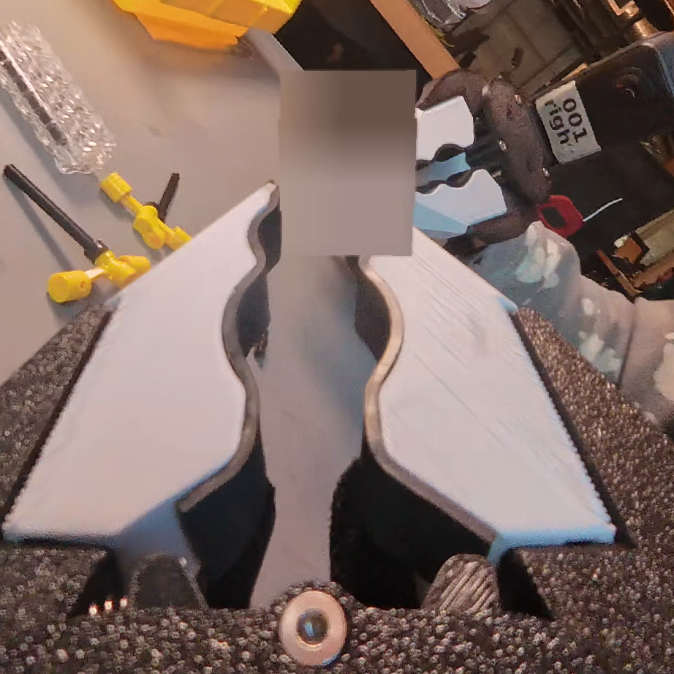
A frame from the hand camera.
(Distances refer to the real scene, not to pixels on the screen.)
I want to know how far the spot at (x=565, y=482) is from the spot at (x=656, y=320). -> 43.1 cm.
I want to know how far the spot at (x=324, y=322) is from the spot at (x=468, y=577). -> 28.3 cm.
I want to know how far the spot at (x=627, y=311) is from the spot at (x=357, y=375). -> 24.6 cm.
